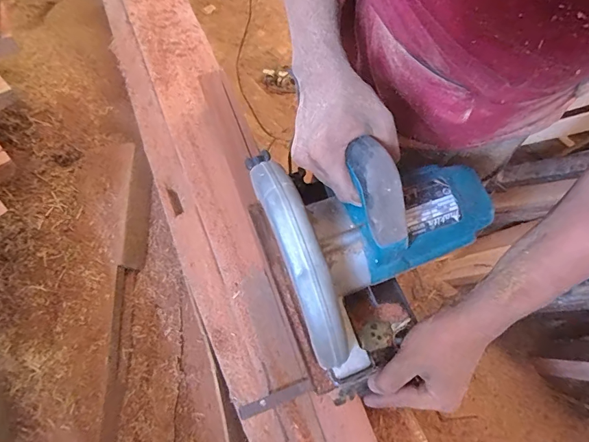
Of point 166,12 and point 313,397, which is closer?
point 313,397

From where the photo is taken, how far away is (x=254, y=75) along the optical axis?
1736 mm

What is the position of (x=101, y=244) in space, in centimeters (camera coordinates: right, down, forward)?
(-39.7, 4.9, 81.6)

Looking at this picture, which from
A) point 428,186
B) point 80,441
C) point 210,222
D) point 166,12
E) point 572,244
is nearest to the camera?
point 572,244

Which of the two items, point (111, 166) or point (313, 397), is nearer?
point (313, 397)

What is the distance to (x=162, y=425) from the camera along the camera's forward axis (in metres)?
0.766

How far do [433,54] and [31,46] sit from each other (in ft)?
4.215

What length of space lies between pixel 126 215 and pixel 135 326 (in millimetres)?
231

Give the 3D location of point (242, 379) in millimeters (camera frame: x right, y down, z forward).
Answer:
(-72, 220, 546)

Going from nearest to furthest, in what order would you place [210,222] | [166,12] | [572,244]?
[572,244] < [210,222] < [166,12]

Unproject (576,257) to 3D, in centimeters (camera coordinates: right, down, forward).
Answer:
(21.7, 2.8, 30.1)

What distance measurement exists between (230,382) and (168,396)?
11.25 inches

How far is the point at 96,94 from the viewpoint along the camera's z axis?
99.3 cm

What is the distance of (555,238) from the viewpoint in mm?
310

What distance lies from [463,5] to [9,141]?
0.994 metres

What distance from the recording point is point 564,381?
41.66 inches

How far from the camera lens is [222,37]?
1.900m

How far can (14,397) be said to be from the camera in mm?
794

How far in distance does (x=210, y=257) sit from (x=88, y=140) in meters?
0.572

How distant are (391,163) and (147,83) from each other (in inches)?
24.53

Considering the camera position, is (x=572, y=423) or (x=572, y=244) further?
(x=572, y=423)

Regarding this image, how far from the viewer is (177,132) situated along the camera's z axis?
0.659m

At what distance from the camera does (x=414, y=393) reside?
367 millimetres
